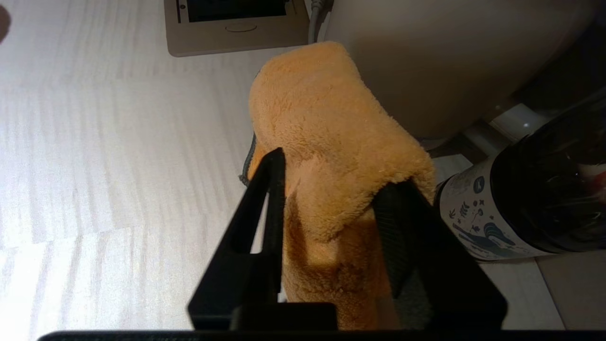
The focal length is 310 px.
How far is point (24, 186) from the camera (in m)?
0.225
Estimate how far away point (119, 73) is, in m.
0.267
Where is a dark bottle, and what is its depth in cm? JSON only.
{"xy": [521, 206], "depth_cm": 14.7}
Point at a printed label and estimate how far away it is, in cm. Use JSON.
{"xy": [472, 217], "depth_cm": 17.9}
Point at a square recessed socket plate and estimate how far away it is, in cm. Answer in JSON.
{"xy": [205, 36], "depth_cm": 29.1}
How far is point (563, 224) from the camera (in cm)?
13.5
